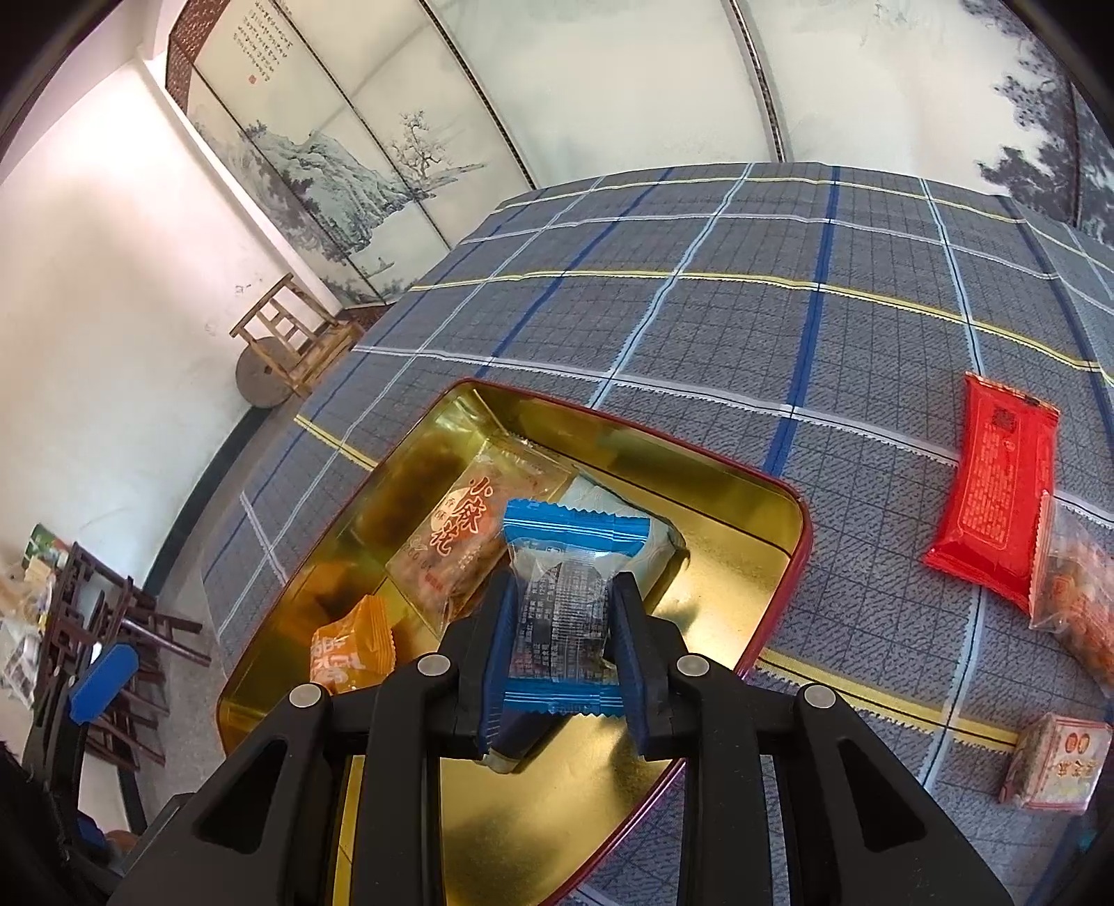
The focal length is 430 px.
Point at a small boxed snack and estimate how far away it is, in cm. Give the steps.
Position in the image: (454, 548)
Opposite edges: (413, 604), (539, 451)
Size in pixels = √((539 − 413)² + (604 − 451)²) = 198 px
Actual size ≈ 9.4 cm
Depth = focal length × actual size / size in pixels = 430 × 9.4 / 198 = 20.4 cm
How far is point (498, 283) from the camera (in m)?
0.38
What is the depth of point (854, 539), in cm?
13.4
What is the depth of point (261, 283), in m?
2.16
